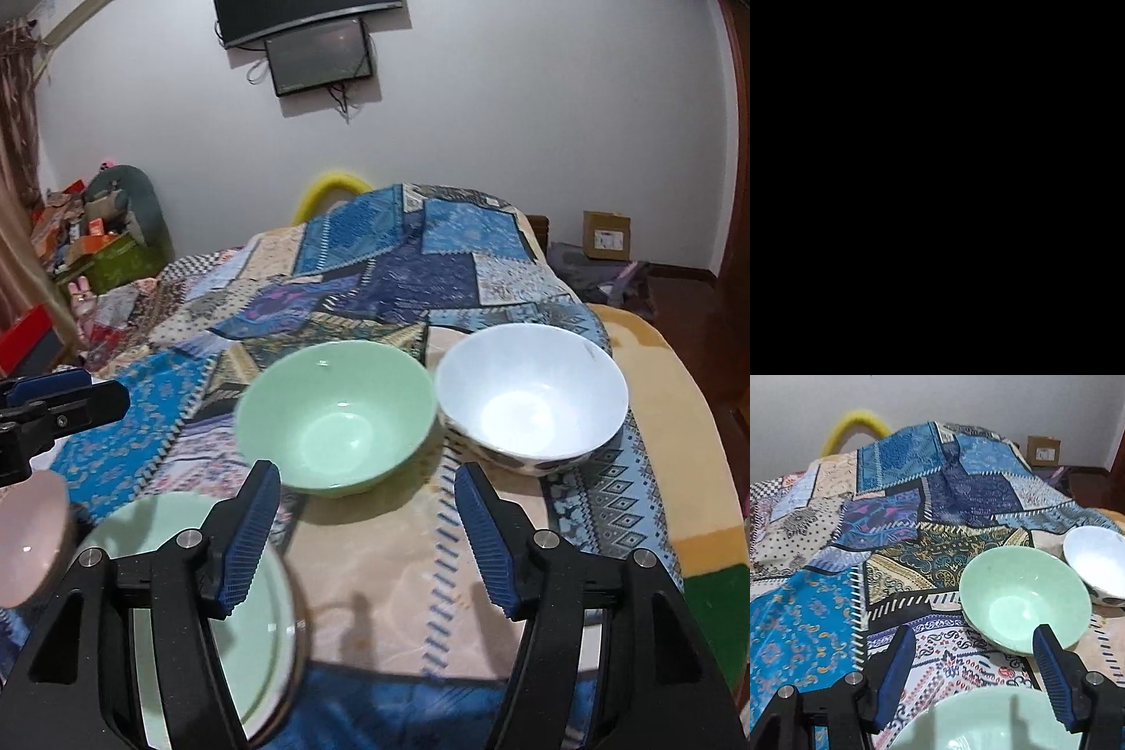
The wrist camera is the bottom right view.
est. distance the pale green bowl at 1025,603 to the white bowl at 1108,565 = 0.163 m
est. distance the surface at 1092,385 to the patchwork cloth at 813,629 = 2.167 m
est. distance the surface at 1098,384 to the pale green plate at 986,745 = 2.215 m
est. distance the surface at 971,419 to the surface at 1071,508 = 1.225 m
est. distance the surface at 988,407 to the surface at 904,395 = 0.541 m
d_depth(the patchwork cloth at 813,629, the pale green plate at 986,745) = 0.113 m
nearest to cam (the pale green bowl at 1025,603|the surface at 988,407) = The pale green bowl at 1025,603
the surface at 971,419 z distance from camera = 1.386 m
